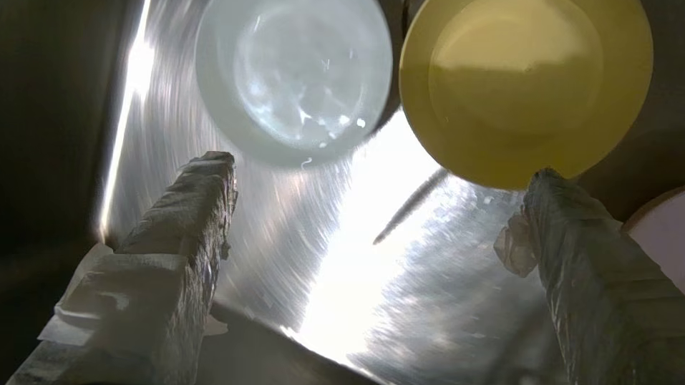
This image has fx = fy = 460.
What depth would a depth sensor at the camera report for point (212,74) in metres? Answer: 0.289
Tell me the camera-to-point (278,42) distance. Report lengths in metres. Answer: 0.280
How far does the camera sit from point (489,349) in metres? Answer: 0.312
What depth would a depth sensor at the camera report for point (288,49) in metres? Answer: 0.280
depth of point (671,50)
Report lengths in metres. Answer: 0.252
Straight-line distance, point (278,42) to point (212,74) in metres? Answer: 0.046
